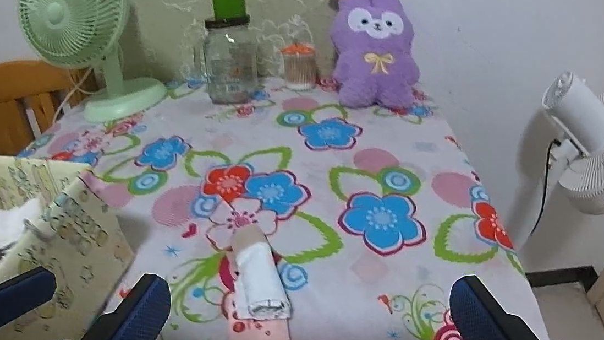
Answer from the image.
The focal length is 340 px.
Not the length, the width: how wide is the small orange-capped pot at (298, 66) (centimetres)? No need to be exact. Approximately 6 centimetres.
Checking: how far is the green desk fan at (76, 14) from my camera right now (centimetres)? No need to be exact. Close to 36 centimetres.
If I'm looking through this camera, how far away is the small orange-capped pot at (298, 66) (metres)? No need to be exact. It's 0.55 metres away.
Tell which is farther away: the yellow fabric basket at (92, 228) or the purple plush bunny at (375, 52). The purple plush bunny, by depth.
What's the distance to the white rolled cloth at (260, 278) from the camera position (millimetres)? It's roughly 224 millimetres from the lens.
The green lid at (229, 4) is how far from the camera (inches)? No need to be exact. Estimated at 18 inches.
